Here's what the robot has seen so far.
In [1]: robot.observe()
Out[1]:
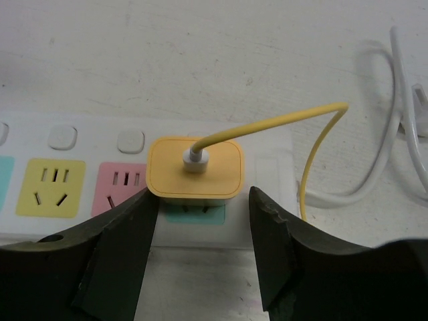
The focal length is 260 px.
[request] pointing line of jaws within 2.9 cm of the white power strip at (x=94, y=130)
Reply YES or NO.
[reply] NO
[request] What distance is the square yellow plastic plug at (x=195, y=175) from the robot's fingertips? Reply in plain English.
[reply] The square yellow plastic plug at (x=195, y=175) is 4.0 cm away.
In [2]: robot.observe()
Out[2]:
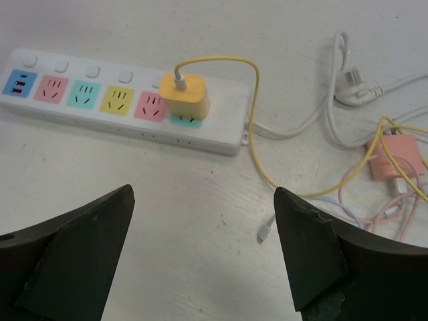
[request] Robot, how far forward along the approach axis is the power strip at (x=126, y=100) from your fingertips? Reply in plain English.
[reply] Approx. 15.8 cm.
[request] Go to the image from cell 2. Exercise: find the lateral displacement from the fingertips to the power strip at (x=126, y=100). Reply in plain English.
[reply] 9.3 cm to the left, more or less.
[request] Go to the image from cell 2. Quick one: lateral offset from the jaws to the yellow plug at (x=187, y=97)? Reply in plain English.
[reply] Roughly 1.9 cm to the left.
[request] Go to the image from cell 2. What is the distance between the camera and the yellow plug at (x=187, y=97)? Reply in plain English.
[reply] 23.9 cm.
